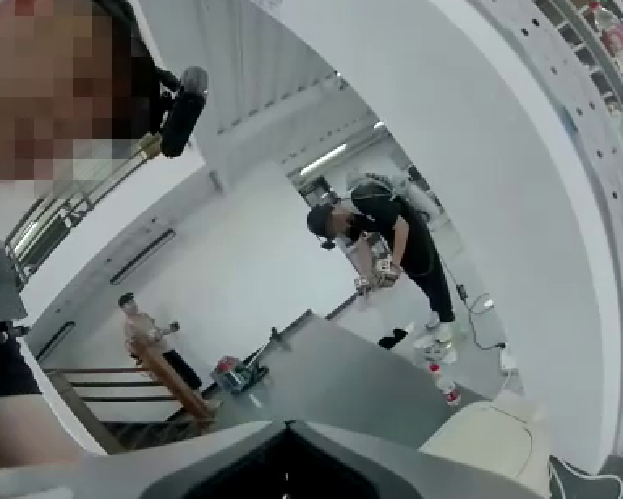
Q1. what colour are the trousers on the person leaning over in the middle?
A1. They're black.

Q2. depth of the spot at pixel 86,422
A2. 0.91m

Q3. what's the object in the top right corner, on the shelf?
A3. It looks like a clear plastic bottle with a red label.

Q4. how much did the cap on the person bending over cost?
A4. Can't tell, a photo doesn't show what the cap cost.

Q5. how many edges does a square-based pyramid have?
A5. It has 8 edges, four around the base and four going up to the apex.

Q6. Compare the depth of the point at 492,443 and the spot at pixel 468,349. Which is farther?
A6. the spot at pixel 468,349

